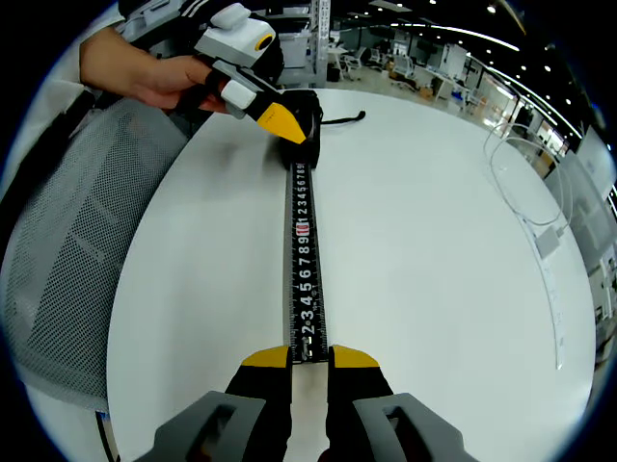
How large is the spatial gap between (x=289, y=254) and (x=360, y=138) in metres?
0.228

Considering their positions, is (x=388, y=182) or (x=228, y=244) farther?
(x=388, y=182)

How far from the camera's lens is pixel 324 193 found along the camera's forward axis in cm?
21.0

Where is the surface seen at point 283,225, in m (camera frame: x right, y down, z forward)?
(-0.025, -0.017, 0.183)

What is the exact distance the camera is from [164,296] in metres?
0.139

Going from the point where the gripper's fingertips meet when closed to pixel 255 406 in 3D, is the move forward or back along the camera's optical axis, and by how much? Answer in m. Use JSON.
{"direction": "back", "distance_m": 0.076}

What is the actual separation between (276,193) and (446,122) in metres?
0.496

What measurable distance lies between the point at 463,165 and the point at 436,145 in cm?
6.0

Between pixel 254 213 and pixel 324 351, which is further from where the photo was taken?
pixel 254 213

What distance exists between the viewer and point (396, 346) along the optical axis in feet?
0.420

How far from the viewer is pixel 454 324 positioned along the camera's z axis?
13.3cm

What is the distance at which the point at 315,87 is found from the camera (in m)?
0.865

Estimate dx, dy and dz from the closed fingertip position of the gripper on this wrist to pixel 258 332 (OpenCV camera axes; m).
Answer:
(-0.042, 0.001, 0.007)

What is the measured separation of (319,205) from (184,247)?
0.457ft

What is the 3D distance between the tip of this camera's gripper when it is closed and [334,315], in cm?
2.2

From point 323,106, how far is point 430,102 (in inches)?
148.12

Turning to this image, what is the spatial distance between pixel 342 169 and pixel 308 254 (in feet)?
0.431

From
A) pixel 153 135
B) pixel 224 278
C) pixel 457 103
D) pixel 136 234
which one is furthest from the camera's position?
pixel 457 103

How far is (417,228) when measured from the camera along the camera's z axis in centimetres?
18.3

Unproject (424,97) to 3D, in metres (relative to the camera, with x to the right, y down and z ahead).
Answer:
(2.127, -2.782, 2.662)

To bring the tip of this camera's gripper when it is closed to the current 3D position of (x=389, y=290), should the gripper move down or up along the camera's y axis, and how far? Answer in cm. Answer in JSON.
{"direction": "up", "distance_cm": 2.6}

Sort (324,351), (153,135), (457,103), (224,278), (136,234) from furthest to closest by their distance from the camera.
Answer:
(457,103)
(153,135)
(136,234)
(224,278)
(324,351)

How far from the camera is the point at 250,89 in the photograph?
0.480 ft

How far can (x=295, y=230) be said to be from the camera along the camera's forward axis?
0.548 ft

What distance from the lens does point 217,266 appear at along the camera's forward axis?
158 millimetres

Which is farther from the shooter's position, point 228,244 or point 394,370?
point 228,244

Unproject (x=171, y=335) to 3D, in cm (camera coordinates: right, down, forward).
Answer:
(-11.3, 7.3, 12.4)
